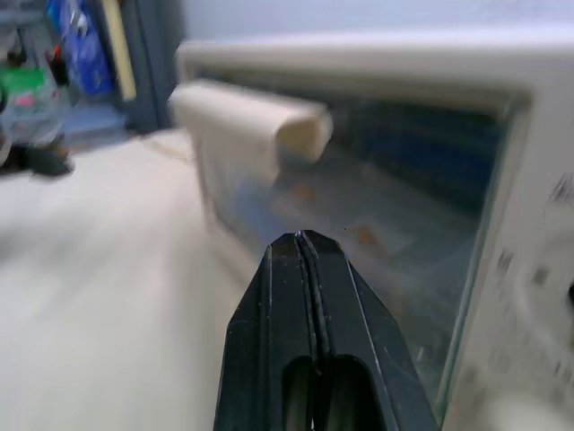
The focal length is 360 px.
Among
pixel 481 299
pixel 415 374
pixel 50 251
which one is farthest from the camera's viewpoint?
pixel 50 251

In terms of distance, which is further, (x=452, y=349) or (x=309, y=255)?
(x=452, y=349)

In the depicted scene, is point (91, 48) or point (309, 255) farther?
point (91, 48)

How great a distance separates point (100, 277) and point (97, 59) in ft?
3.09

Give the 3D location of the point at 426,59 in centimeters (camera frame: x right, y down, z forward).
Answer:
(4.4, -4.7, 10.8)

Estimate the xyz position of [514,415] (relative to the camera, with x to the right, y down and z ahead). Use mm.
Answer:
(77, 67, 117)

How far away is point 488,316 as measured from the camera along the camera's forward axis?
116mm

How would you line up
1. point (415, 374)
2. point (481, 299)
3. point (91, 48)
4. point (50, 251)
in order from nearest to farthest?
point (415, 374), point (481, 299), point (50, 251), point (91, 48)

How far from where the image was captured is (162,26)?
972 mm

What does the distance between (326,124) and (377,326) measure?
0.09 metres

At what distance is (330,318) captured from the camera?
0.06m

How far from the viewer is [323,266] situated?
0.07m

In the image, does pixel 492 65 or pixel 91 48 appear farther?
pixel 91 48

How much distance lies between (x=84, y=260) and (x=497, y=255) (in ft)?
1.21

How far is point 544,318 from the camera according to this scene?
0.10 metres

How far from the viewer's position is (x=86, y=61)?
3.372ft

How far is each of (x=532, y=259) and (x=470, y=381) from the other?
55 millimetres

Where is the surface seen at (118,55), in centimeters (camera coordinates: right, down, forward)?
(-44.0, -42.8, 94.4)

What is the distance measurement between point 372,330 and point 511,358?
0.275ft

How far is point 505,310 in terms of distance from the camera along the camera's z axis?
113mm

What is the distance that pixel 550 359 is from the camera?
0.11 metres

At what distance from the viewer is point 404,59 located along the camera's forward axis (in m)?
0.11
